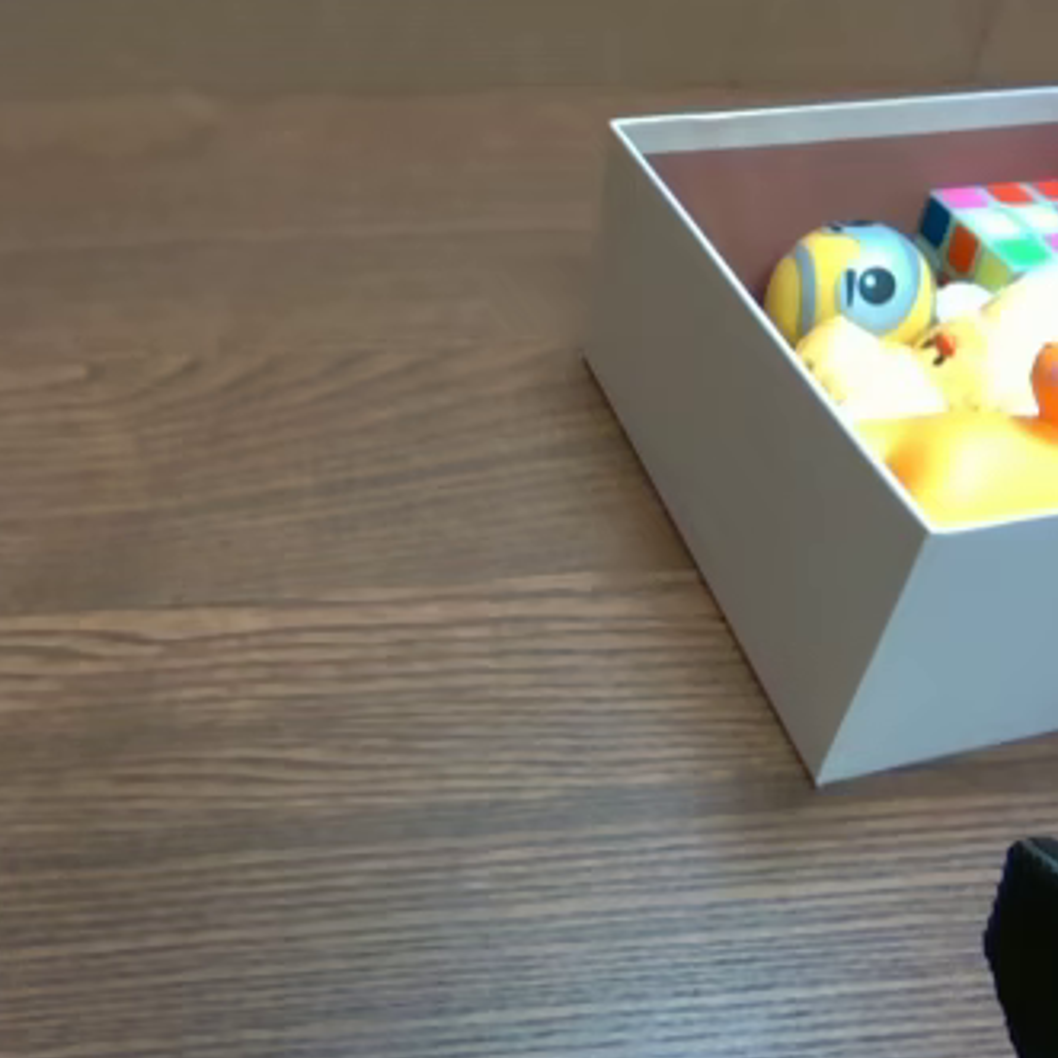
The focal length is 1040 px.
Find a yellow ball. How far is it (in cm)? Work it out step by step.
Pixel: (855, 266)
Edges: (768, 285), (931, 281)
Span in the image = √((931 - 768)² + (285 - 281)²) = 163 px
True span ≈ 5.3 cm
Distance from the camera = focal length · true span / span in the image = 1040 · 5.3 / 163 = 33.8 cm
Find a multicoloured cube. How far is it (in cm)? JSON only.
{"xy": [1005, 228], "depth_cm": 35.7}
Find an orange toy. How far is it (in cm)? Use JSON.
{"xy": [989, 468], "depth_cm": 25.9}
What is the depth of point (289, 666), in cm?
28.0
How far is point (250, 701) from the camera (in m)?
0.272
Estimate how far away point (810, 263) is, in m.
0.353
